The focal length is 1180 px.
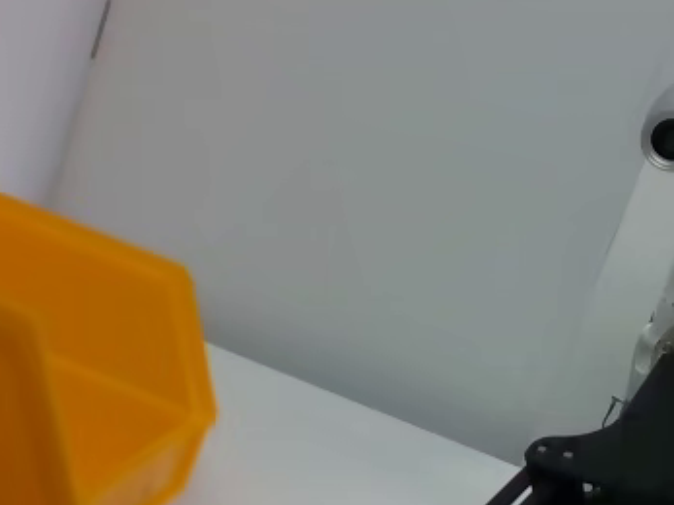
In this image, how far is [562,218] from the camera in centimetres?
82.9

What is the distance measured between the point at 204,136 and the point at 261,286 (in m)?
0.116

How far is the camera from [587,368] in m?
2.567

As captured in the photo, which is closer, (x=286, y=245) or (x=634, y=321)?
(x=286, y=245)

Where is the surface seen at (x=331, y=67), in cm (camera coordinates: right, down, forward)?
(-0.4, -13.2, 85.3)

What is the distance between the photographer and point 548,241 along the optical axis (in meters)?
0.832

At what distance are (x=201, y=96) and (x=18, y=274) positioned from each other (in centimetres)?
36.0

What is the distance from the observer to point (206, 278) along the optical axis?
88.7cm

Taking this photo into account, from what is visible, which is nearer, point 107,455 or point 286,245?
point 107,455

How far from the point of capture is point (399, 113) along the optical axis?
846 millimetres

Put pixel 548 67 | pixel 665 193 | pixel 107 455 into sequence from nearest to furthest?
pixel 107 455, pixel 548 67, pixel 665 193

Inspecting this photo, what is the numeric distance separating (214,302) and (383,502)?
0.890ft

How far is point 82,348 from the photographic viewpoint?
1.762 feet

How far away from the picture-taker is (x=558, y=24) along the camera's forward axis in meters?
0.816

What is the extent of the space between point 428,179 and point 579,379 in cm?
182.0

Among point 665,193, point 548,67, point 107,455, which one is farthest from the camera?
point 665,193

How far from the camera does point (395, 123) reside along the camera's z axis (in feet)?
2.778

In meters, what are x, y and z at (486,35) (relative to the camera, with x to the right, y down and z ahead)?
(0.104, -0.150, 0.827)

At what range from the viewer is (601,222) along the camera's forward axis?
823 mm

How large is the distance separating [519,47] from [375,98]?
0.107m

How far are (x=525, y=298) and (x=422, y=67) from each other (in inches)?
7.05

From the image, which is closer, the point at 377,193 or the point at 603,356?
the point at 377,193

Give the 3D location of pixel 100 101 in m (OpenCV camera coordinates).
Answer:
(-0.172, -0.110, 0.893)
